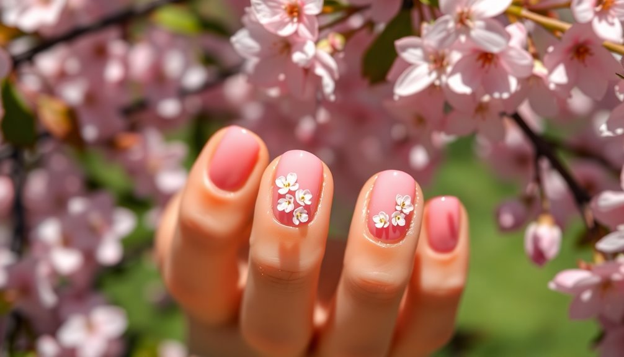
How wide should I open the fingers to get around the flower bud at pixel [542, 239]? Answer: Roughly 10 mm.
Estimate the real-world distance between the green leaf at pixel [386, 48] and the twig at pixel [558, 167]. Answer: Roughly 55 mm.
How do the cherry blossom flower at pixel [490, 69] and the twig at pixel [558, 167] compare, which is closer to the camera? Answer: The cherry blossom flower.
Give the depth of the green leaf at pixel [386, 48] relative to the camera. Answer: Roughly 245 mm.
